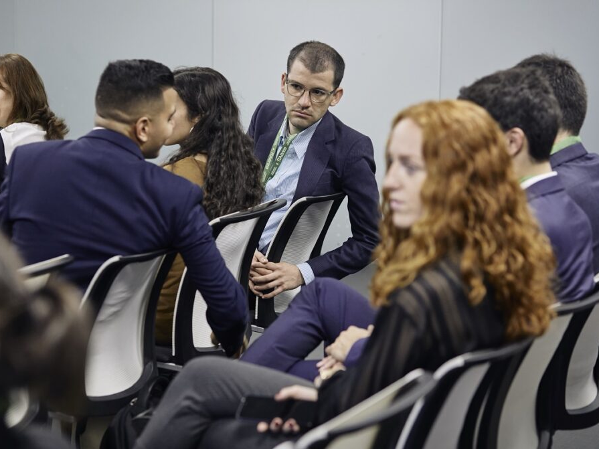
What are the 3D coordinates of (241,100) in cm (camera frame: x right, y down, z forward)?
(-44, -94, 624)

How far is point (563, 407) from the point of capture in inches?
81.6

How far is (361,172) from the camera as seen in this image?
10.9 feet

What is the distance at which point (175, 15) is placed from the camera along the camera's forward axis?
6.41 meters

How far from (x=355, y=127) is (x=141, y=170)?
3980 mm

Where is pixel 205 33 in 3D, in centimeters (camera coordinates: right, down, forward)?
(-72, -147, 634)

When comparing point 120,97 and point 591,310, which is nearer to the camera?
point 591,310

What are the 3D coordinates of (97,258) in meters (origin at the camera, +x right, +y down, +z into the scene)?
(-0.51, 0.09, 2.06)

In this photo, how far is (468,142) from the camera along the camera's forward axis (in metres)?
1.42

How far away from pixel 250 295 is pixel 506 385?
165cm

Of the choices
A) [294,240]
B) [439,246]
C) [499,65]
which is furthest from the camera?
[499,65]

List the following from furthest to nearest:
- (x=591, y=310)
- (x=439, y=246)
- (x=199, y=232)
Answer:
(x=199, y=232), (x=591, y=310), (x=439, y=246)

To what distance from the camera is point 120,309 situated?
2.03 m

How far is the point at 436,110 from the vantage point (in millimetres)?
1453

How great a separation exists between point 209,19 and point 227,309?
448cm

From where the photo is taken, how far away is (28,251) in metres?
2.06

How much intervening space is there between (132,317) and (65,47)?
5192mm

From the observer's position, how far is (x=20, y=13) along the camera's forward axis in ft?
22.7

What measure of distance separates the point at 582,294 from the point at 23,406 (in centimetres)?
123

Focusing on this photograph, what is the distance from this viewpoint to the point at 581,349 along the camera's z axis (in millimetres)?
2038

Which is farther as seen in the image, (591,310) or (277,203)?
(277,203)

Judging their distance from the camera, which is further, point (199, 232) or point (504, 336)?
point (199, 232)

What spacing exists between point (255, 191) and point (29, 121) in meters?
1.59
